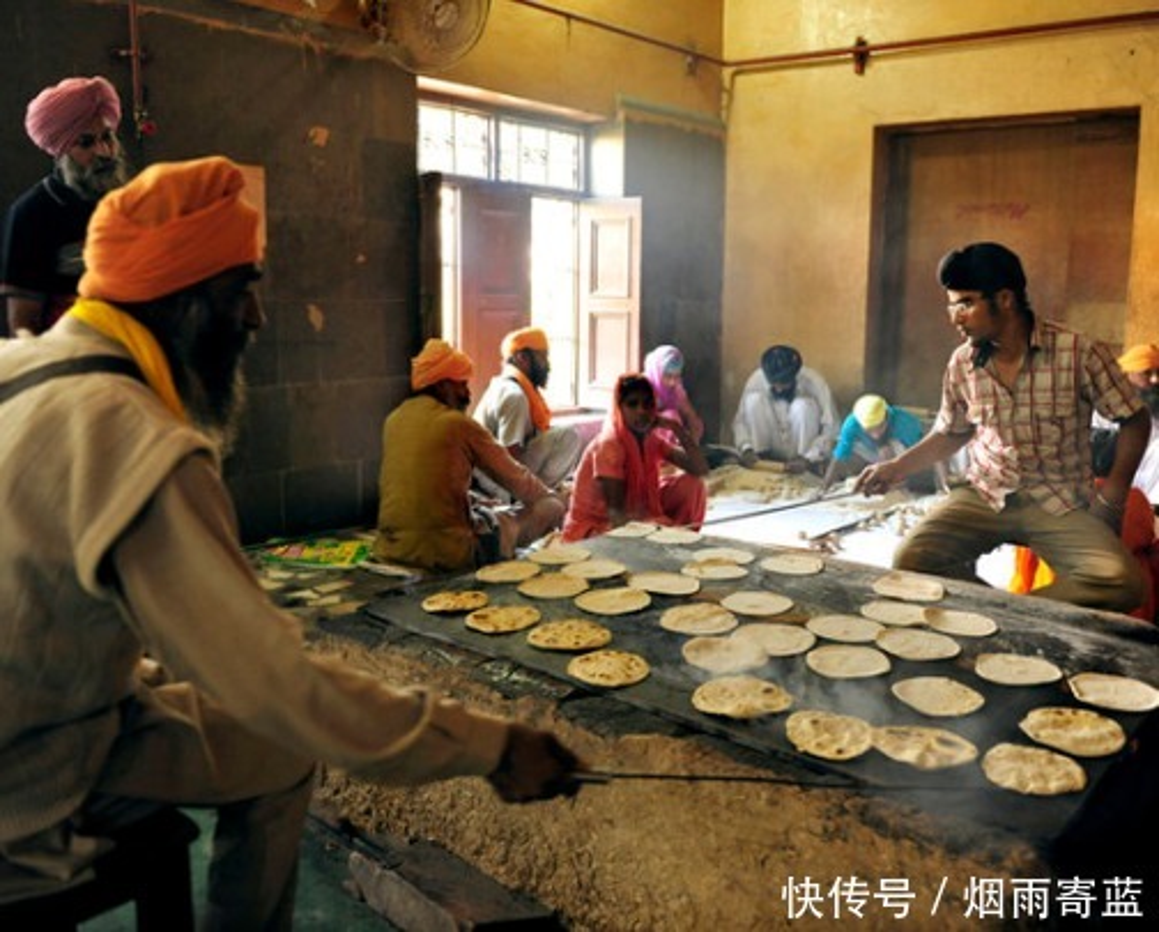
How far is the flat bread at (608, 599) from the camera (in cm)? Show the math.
Edge pixels: (574, 604), (651, 597)
Real size ≈ 23.8 cm
Size in pixels = √((651 − 574)² + (604 − 597)²) = 77 px
Focal length ≈ 1020 px
Distance from the camera = focal length × real size / size in pixels = 1020 × 23.8 / 77 = 315.3 cm
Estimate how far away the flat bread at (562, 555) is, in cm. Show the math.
Edge pixels: (526, 555), (591, 555)
Real size ≈ 23.5 cm
Size in pixels = 591 − 526 = 65 px
Distance from the camera = focal length × real size / size in pixels = 1020 × 23.5 / 65 = 368.8 cm
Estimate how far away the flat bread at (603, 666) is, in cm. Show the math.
Edge pixels: (566, 668), (651, 668)
Real size ≈ 21.5 cm
Size in pixels = 651 − 566 = 85 px
Distance from the camera = focal length × real size / size in pixels = 1020 × 21.5 / 85 = 258.0 cm
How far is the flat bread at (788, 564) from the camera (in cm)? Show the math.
Edge pixels: (760, 564), (824, 564)
Real size ≈ 22.5 cm
Size in pixels = 824 − 760 = 64 px
Distance from the camera = focal length × real size / size in pixels = 1020 × 22.5 / 64 = 358.6 cm
